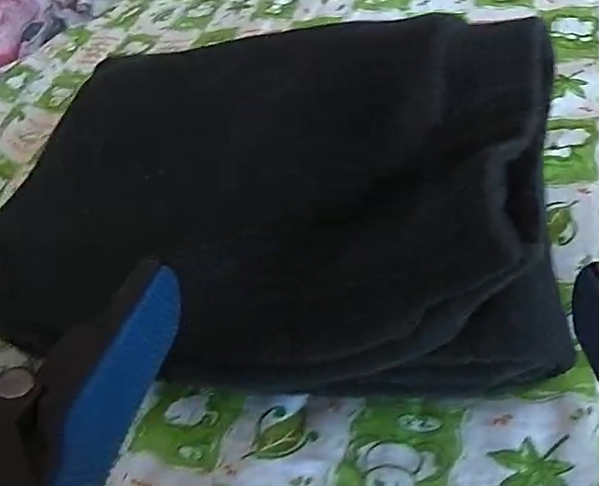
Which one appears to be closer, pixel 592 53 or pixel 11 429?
pixel 11 429

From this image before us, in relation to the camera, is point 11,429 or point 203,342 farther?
point 203,342

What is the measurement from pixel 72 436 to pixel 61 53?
0.44m

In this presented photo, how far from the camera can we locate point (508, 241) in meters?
0.13

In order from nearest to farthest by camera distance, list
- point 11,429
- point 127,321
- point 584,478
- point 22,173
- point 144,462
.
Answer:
point 11,429 < point 127,321 < point 584,478 < point 144,462 < point 22,173

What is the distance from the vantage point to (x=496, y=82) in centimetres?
15.1

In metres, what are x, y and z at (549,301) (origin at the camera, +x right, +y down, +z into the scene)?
(0.071, 0.020, 0.157)

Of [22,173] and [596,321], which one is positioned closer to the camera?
[596,321]

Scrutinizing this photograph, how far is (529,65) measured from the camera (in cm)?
14.9

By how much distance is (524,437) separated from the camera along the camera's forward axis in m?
0.16

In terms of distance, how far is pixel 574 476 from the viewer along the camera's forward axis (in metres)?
0.15

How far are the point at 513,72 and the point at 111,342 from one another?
127 mm

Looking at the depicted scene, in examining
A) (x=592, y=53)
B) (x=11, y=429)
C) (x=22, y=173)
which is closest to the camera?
(x=11, y=429)

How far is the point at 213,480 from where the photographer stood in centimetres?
18.2

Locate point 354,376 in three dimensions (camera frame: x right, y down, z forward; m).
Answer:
(0.015, 0.038, 0.161)

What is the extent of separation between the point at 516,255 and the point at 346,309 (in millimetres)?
47

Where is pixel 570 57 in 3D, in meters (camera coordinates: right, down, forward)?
(0.140, -0.092, 0.262)

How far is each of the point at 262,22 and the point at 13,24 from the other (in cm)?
26.9

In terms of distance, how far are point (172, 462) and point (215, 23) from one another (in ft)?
1.02

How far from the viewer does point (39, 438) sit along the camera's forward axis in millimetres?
74

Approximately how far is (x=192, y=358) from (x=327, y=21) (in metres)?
0.25

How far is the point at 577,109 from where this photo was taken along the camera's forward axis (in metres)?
0.24

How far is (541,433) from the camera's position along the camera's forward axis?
160 millimetres
